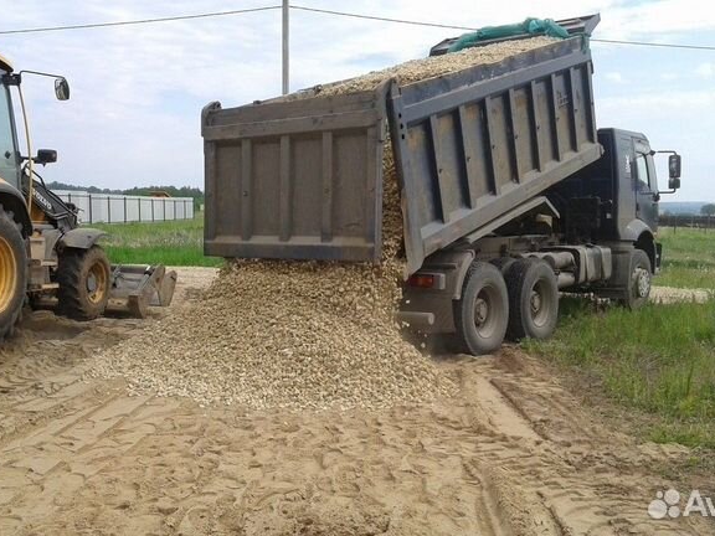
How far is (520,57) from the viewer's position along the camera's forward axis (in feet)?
27.2

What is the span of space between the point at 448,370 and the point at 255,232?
215cm

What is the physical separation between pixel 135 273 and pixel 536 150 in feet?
17.3

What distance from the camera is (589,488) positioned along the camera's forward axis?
4333 mm

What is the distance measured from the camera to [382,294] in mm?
6775

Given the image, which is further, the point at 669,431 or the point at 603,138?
the point at 603,138

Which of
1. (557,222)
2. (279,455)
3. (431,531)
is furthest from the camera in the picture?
(557,222)

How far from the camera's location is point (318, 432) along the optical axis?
17.0 feet

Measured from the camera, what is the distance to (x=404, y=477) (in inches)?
174

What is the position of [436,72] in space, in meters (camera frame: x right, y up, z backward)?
(0.76, 1.88, -7.80)

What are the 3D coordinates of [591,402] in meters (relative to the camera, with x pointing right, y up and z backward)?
(1.75, -1.01, -6.12)

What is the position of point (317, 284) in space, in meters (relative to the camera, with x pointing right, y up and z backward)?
(-0.34, -0.14, -6.81)

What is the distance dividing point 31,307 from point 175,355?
11.5 feet

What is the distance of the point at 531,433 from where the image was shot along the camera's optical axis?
5346mm

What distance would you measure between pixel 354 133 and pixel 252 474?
323cm

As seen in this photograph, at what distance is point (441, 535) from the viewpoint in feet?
12.2

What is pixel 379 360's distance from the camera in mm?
6293

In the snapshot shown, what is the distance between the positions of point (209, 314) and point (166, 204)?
175ft

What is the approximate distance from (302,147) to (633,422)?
346 centimetres

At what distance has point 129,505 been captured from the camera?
393cm

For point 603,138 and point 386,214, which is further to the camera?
point 603,138

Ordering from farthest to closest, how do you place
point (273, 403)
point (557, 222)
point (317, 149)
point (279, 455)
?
point (557, 222) → point (317, 149) → point (273, 403) → point (279, 455)

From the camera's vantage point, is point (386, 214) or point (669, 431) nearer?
point (669, 431)
